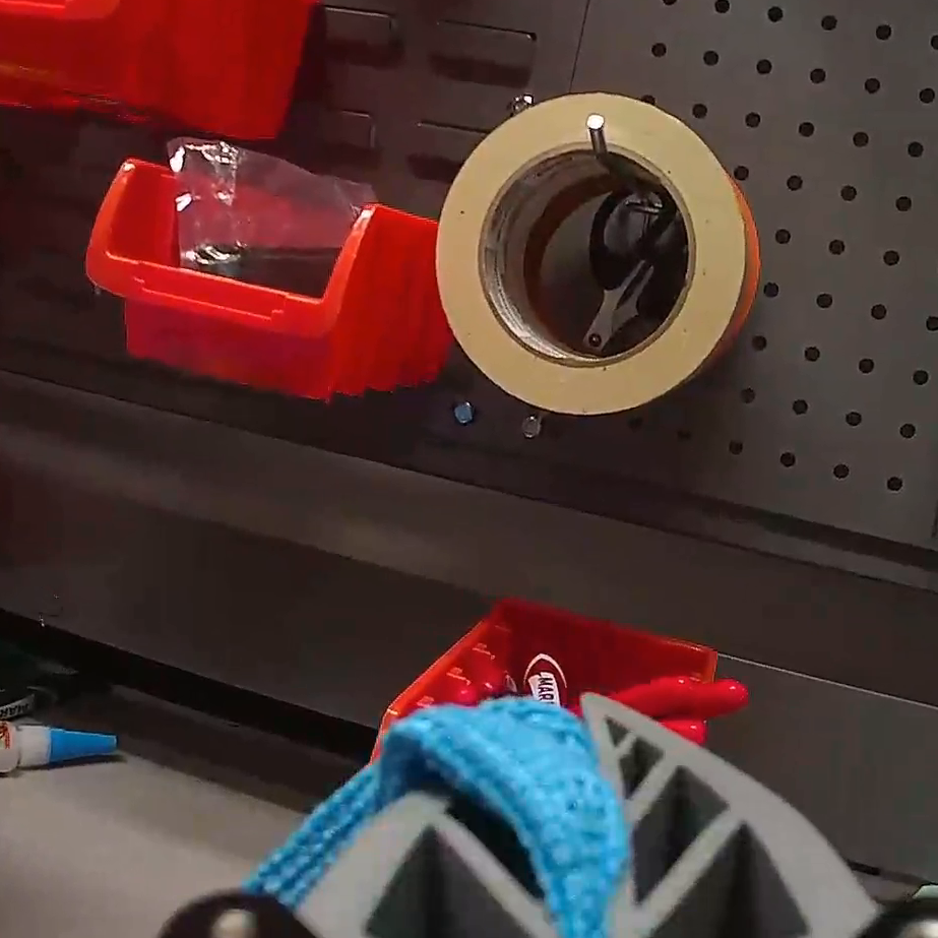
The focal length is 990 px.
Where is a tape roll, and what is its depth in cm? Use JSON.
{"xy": [513, 287], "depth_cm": 39.9}
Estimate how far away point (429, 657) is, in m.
0.48
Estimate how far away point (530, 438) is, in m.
0.49
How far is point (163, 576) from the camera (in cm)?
50.7
